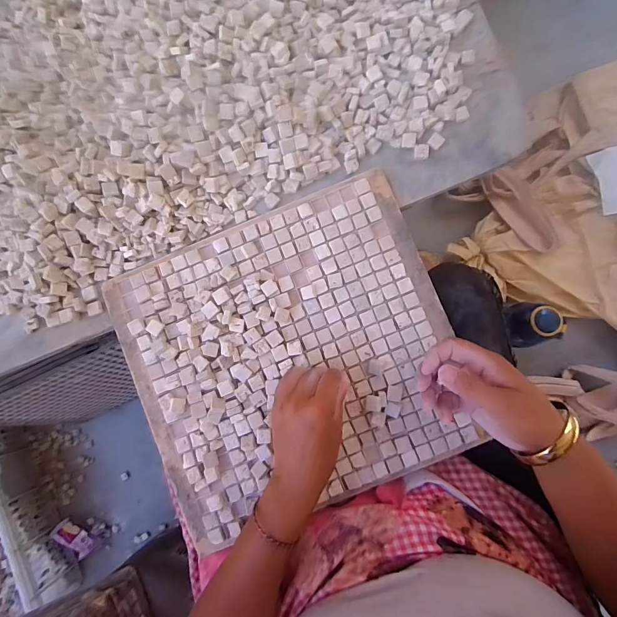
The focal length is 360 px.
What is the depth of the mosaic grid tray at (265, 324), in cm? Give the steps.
Endpoints: (147, 421), (439, 300)
Physical span ≈ 35.3 cm
Span in the image = √((439 − 147)² + (421 − 300)²) = 316 px
Depth = focal length × physical span / span in the image = 360 × 35.3 / 316 = 40.2 cm
